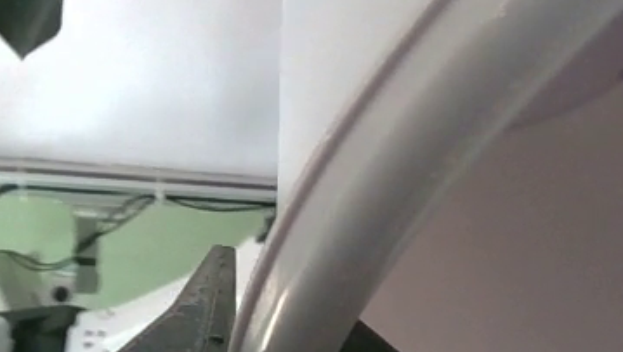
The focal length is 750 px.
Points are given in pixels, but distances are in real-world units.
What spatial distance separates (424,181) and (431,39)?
0.042 feet

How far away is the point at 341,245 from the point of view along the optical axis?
0.073 m

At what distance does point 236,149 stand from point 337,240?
2.630 ft

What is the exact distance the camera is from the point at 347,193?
7.1cm

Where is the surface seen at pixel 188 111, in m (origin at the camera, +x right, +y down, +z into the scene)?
(-0.136, -0.070, 0.818)

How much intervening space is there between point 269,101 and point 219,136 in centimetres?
7.6

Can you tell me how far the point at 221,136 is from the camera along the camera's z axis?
2.789 feet

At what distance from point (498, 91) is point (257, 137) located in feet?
2.621

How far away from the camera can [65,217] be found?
0.894 meters

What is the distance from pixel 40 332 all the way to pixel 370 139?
23.69 inches

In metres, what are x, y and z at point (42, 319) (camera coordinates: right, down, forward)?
(-0.226, 0.121, 0.615)

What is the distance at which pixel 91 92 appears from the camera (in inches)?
30.87

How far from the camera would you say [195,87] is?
79.3 cm

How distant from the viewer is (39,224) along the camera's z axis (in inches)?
35.34

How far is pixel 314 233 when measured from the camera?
0.244 feet

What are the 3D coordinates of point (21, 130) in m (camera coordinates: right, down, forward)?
(-0.323, -0.050, 0.814)

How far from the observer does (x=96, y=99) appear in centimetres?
79.0
